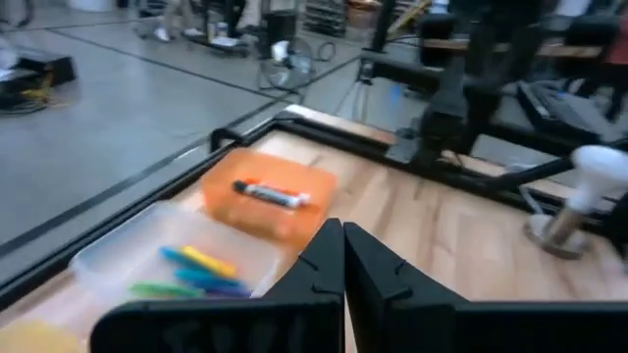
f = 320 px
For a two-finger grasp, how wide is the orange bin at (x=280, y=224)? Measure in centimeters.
19.9 centimeters
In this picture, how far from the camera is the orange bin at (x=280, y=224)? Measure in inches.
18.7 inches
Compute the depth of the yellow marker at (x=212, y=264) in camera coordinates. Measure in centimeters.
39.9 centimeters
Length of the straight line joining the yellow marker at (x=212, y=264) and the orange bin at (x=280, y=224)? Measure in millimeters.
115 millimeters
